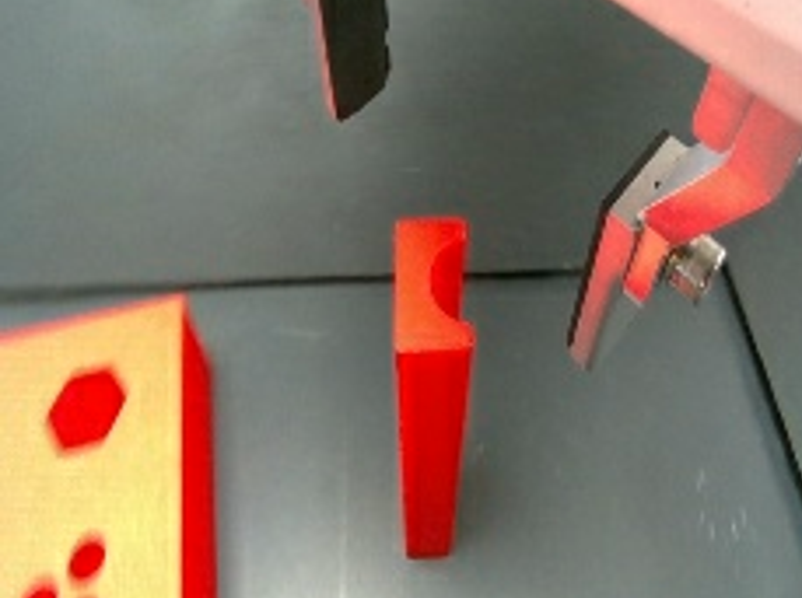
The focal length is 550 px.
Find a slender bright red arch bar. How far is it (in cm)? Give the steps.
Location: (436, 351)
Opposite edges: (397, 388), (467, 388)
Size in the image = 467 − 397 = 70 px
True size ≈ 2.2 cm
Distance from the camera = focal length × true size ÷ size in the image = 550 × 2.2 ÷ 70 = 17.3 cm
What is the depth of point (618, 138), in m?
0.342
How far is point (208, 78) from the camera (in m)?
0.323
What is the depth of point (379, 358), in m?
0.331
